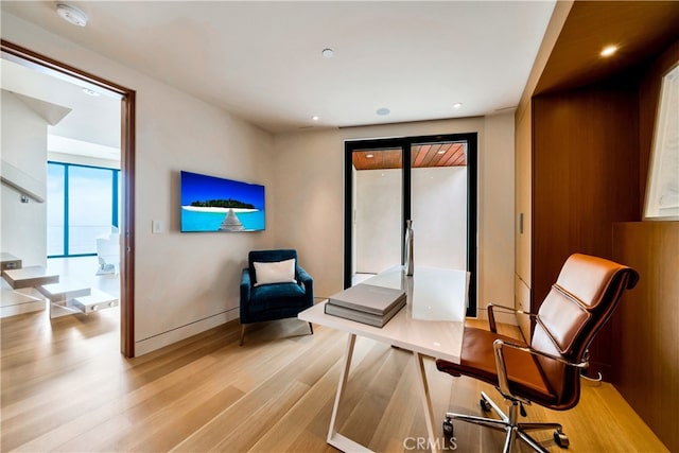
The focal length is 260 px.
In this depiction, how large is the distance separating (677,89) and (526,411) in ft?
6.99

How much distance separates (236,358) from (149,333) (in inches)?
32.9

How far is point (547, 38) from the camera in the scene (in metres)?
1.68

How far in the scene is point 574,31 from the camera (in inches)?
56.1

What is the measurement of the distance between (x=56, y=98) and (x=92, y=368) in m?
3.06

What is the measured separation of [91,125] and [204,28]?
3.59 meters

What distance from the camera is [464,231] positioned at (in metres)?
3.38

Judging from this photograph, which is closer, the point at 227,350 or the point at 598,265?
the point at 598,265

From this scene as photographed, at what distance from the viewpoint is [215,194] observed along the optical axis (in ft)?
9.59

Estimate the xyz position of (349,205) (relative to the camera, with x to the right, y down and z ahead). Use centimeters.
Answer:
(14, -30, 368)

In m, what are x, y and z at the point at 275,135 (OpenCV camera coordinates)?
(-0.96, -1.37, 3.91)

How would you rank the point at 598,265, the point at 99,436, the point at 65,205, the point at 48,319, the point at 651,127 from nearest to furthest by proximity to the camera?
the point at 598,265 → the point at 99,436 → the point at 651,127 → the point at 48,319 → the point at 65,205

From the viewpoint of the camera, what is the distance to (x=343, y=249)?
143 inches

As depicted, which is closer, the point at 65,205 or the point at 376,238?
the point at 376,238

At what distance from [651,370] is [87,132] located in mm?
6914

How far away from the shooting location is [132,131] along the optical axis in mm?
2244

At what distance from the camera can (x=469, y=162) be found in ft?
10.8

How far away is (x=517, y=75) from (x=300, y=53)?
73.6 inches

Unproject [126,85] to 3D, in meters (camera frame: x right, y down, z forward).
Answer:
(-1.80, -1.20, 2.21)

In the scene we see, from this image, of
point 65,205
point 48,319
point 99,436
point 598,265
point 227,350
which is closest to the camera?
point 598,265

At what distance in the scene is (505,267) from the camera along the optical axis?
3.10 m

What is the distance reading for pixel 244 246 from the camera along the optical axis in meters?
3.42

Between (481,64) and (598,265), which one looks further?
(481,64)
